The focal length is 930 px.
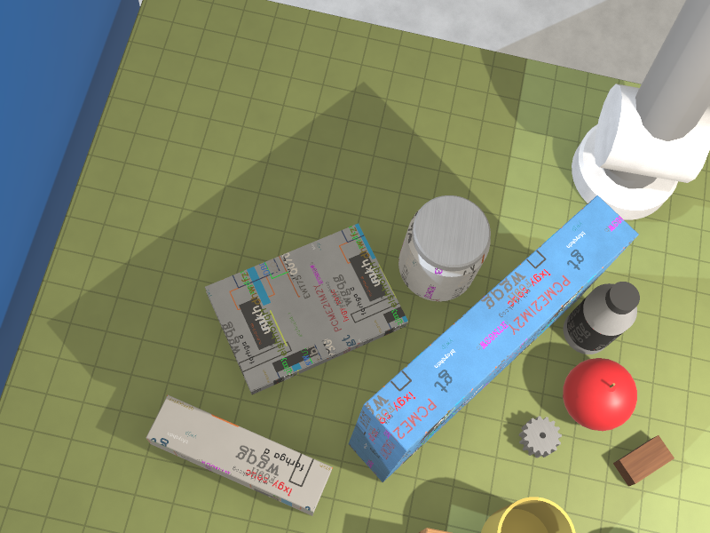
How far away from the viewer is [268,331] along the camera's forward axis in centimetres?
97.6

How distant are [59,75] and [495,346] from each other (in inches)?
21.78

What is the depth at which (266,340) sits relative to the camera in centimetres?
97.3

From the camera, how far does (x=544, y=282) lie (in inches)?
32.48

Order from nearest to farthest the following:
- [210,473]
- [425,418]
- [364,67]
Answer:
[425,418]
[210,473]
[364,67]

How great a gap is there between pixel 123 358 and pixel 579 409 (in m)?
0.471

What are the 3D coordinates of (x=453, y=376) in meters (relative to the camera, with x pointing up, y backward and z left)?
(-0.093, -0.789, -0.083)

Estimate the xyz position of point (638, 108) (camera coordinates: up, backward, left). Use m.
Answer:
(0.161, -0.950, -0.290)

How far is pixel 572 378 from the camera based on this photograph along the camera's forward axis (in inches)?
37.30

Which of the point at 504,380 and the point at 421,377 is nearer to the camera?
the point at 421,377

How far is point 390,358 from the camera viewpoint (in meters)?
0.992

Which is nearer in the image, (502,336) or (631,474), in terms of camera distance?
(502,336)

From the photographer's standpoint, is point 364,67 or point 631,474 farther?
point 364,67

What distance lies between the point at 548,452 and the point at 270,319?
31.8 centimetres

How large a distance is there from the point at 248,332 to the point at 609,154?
42.0cm

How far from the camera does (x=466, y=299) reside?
1022mm

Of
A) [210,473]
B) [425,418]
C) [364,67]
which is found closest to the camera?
[425,418]

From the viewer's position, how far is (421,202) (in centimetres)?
105.9

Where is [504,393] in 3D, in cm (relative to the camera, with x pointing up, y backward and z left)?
(-13.5, -98.7, -15.9)

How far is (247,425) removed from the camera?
95.6cm

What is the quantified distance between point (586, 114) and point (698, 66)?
255 millimetres

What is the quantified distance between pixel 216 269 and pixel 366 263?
0.163 metres

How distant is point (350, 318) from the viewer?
3.241 ft
